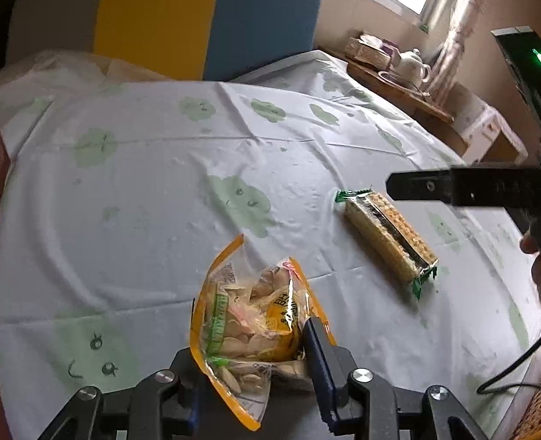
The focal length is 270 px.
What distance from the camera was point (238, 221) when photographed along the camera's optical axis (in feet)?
0.588

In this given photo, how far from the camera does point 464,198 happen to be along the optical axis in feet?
0.336

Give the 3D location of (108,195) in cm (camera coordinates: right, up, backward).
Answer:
(-11.3, 2.1, -16.1)

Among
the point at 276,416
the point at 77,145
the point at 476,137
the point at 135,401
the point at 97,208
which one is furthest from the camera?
the point at 476,137

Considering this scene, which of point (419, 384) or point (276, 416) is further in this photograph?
point (419, 384)

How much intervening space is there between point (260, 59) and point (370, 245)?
2.692ft

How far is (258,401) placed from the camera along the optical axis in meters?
0.075

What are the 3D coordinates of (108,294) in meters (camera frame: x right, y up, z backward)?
(-0.084, -0.036, -0.115)

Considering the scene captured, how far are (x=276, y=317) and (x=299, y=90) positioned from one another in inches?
29.54

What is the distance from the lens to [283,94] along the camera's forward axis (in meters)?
0.387

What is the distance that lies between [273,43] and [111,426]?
3.211 ft

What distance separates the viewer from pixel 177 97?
0.961 feet

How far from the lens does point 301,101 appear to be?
38.4 centimetres

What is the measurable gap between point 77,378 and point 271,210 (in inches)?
6.49

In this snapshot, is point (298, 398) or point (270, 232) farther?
point (270, 232)

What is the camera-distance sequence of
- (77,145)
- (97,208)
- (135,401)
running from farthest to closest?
(77,145), (97,208), (135,401)

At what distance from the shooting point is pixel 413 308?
0.553 feet

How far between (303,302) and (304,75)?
0.828m

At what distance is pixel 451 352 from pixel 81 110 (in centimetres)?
42.9

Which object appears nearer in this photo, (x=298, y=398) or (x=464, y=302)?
(x=298, y=398)

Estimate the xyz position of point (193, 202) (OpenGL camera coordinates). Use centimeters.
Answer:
(-5.4, 1.3, -18.0)

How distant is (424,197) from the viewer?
14.0cm

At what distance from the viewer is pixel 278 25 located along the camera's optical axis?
2.386 feet
